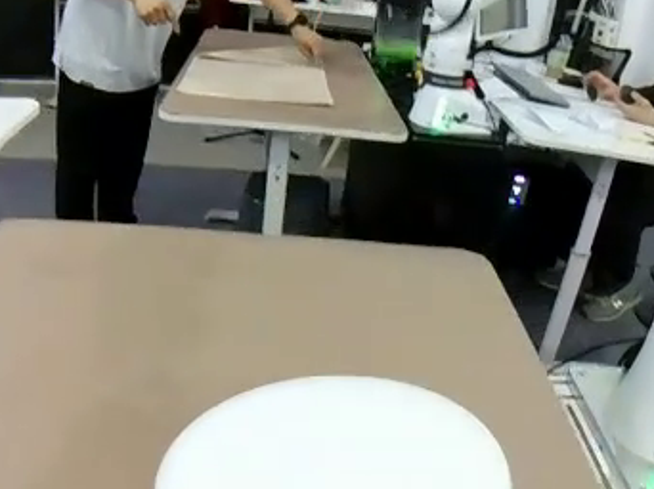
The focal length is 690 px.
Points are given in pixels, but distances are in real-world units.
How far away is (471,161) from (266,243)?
42.53 inches

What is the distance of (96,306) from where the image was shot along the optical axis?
2.092ft

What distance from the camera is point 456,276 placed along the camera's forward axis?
0.767 metres

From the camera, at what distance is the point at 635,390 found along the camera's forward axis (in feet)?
2.341

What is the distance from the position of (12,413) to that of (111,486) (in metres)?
0.113

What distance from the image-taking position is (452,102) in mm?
1716

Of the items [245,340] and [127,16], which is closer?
[245,340]

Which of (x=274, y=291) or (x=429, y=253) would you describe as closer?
(x=274, y=291)

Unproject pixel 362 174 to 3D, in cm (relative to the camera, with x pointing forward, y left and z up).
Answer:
(192.3, -9.8, 19.5)

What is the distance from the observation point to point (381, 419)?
0.109 metres

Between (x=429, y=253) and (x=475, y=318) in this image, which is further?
(x=429, y=253)

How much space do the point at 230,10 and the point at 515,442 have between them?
3.216 metres

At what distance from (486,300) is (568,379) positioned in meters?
0.207

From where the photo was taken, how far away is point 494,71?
220.3 centimetres

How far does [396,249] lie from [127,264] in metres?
0.308

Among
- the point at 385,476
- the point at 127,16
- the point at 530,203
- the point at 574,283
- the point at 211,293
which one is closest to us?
the point at 385,476

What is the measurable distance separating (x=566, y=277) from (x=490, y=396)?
1.446m

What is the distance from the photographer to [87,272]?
0.691 metres

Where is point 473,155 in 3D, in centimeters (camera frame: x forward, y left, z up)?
(174.4, -37.5, 23.0)

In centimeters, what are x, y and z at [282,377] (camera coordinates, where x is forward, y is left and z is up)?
(57.4, 3.8, -11.2)

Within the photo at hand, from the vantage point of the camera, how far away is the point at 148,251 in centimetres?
74.6

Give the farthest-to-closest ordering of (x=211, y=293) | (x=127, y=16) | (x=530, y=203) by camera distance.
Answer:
(x=530, y=203) → (x=127, y=16) → (x=211, y=293)

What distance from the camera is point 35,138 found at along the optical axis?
11.838ft
